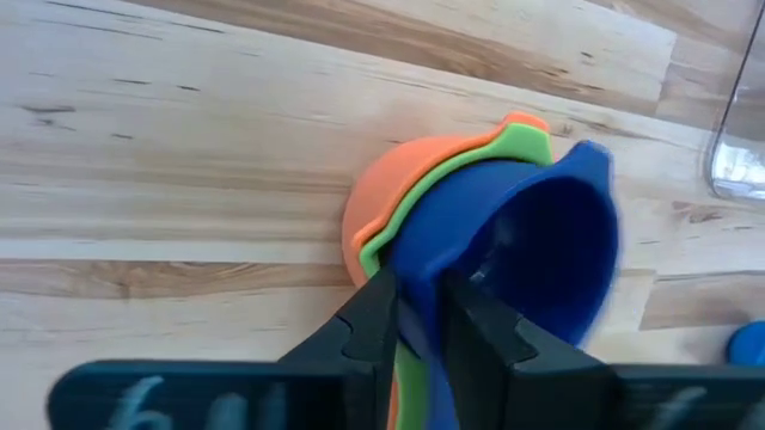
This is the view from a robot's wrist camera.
Shift needed to aim at the salmon cup at <369, 197>, excluding any forward motion? No need to be exact. Shift 16 millimeters to the left and 13 millimeters up.
Could you tell me how far to the left or right the green cup at <508, 151> is from the fingers? No need to be exact. About 29 millimeters to the right.
The purple cup at <525, 258>, left of the hand or right of it? That's right.
